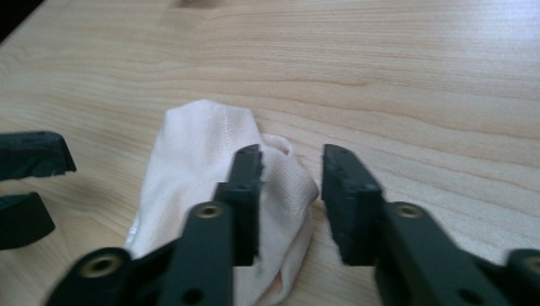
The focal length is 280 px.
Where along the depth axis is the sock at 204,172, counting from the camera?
4.3 inches
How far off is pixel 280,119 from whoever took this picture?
5.9 inches
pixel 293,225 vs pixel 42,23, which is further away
pixel 42,23
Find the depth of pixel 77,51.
10.9 inches
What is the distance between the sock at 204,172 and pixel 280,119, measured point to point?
2.3 inches
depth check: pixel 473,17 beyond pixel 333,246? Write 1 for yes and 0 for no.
1
